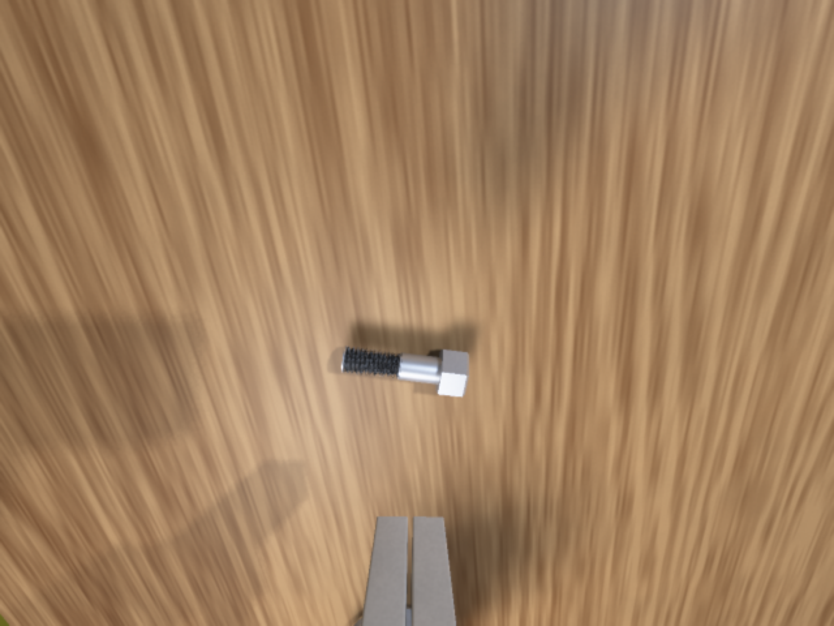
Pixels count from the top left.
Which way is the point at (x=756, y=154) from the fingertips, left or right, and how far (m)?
right: 0.104 meters
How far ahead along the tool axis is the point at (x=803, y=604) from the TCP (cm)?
8.3 centimeters
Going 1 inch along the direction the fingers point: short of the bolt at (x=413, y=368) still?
yep
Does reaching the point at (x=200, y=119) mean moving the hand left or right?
left
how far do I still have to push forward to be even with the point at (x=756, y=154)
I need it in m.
0.076 meters
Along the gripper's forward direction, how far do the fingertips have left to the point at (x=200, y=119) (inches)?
3.1 inches
